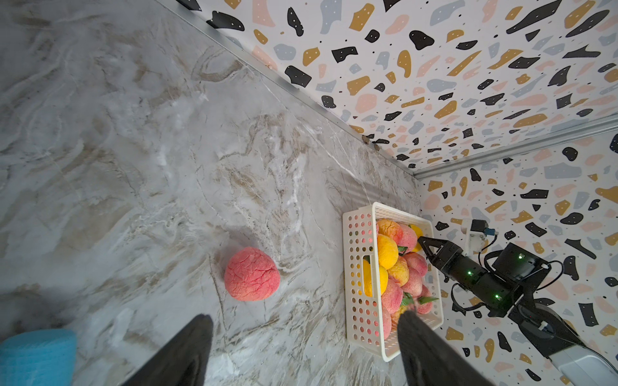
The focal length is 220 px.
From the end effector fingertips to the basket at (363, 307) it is thirty-three centimetres.
